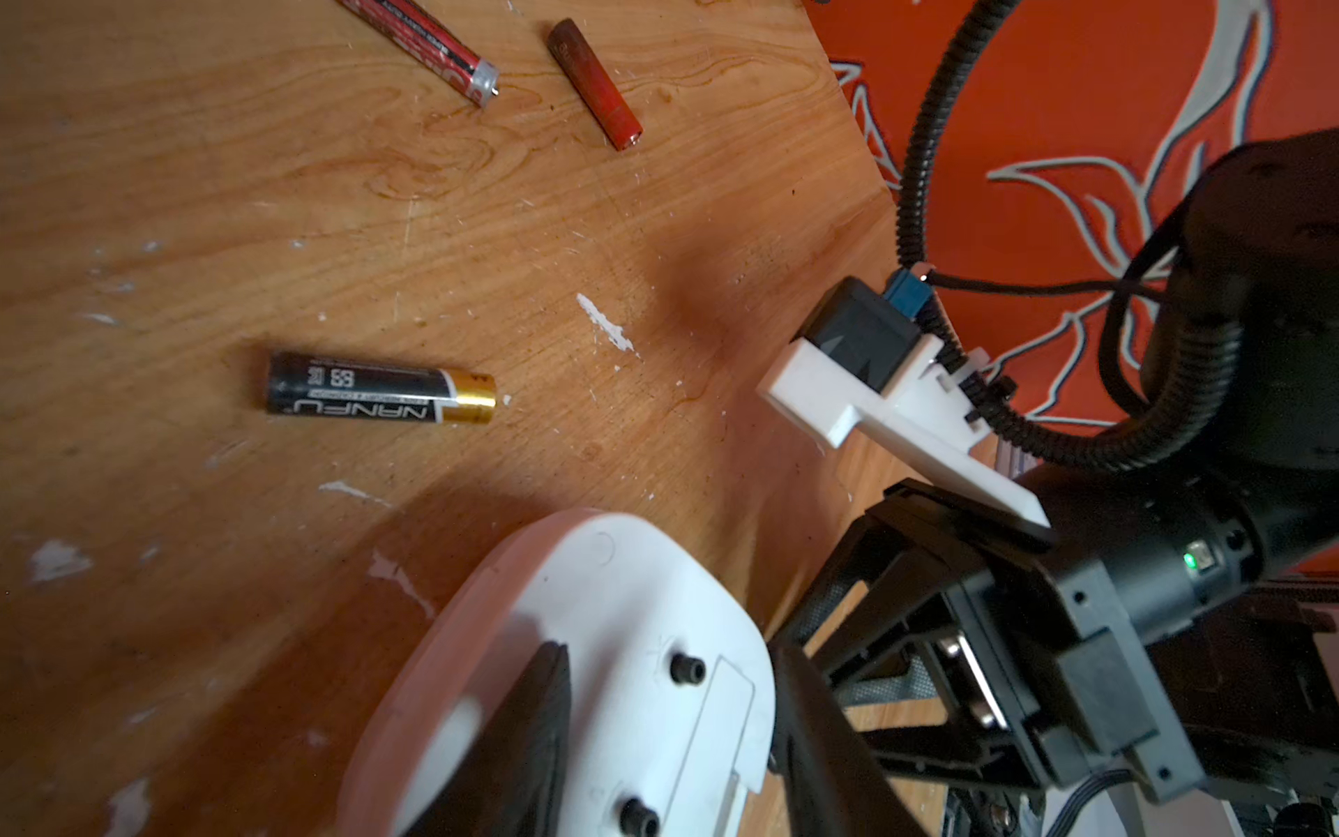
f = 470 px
(1) teleop here, will the black-and-gold AA battery located at (314,385) fit between the pads at 0.03 meters open?
Solution: Yes.
(2) Which is nearer in depth, the black-and-gold AA battery located at (314,385) or the red battery located at (467,65)?
Solution: black-and-gold AA battery
